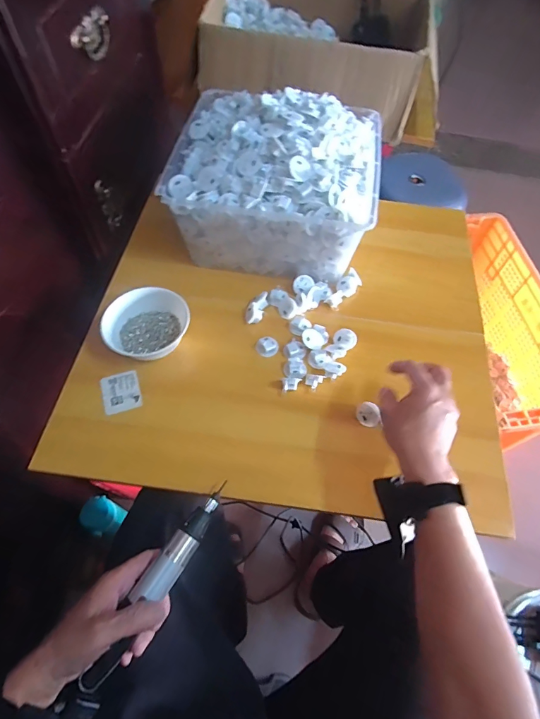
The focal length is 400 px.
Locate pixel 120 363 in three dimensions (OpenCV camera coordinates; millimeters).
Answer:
(-213, 6, 579)

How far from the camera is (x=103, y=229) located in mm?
666

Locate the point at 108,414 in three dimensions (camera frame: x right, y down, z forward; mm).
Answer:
(-216, 74, 539)

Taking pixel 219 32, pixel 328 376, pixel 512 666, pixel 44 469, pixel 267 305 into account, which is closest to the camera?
pixel 512 666

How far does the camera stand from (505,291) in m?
1.022

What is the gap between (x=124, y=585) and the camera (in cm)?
41.7

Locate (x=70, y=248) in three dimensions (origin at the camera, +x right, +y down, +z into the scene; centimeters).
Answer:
(-30.1, -16.7, 61.9)

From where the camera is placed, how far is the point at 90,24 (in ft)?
1.716

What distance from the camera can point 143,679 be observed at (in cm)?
42.2

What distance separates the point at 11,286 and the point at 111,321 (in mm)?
125

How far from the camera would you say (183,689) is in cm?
42.0

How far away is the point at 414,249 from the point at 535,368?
476mm

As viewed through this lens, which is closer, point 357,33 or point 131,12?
point 131,12

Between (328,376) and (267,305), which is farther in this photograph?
(267,305)

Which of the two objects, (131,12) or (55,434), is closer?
(55,434)

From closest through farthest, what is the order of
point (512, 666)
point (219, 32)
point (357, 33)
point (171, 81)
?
point (512, 666), point (219, 32), point (357, 33), point (171, 81)

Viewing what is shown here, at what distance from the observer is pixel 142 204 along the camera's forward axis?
29.64 inches

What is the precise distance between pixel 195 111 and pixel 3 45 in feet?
0.986

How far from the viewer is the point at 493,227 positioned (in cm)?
102.6

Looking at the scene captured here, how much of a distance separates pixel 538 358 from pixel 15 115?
105.6 centimetres

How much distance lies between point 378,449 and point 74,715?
42.6 centimetres

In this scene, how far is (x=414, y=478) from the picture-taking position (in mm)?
399

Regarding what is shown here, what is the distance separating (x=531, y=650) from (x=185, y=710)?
48.0 cm
